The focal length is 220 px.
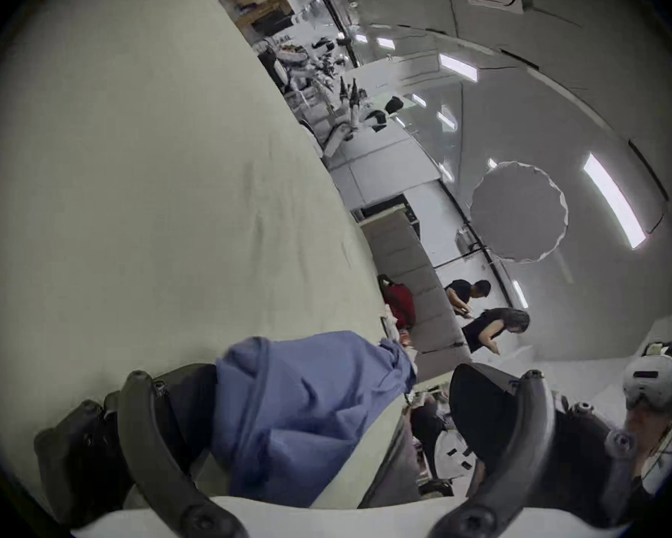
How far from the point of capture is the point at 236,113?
0.705 feet

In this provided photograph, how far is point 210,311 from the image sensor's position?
0.103 m

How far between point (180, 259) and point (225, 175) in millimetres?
101

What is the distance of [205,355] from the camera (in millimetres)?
88

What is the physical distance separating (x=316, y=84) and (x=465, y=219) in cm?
624.8

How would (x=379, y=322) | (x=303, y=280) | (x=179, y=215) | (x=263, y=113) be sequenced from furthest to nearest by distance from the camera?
(x=379, y=322)
(x=263, y=113)
(x=303, y=280)
(x=179, y=215)

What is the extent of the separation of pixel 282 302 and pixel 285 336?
0.030 m

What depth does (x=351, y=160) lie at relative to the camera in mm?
3374

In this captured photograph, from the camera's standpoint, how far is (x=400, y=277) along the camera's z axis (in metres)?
1.281

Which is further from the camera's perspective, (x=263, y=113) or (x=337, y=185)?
(x=337, y=185)

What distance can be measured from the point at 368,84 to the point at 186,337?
6403mm

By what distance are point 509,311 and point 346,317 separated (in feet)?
5.942

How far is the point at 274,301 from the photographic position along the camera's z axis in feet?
0.553

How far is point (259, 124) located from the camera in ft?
0.938

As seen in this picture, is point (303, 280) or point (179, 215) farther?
point (303, 280)

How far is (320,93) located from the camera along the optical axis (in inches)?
118.95

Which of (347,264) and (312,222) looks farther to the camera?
(347,264)

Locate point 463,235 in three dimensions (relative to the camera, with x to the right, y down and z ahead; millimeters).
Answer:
(4309, -1122, 6424)

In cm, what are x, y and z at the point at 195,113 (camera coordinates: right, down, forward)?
(-12.6, -13.7, 13.2)

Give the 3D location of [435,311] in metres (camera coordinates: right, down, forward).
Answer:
(0.558, 0.243, 1.124)

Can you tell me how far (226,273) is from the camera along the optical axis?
12.6 cm

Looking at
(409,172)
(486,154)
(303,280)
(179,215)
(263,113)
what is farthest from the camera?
(486,154)

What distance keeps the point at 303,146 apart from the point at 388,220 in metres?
0.992
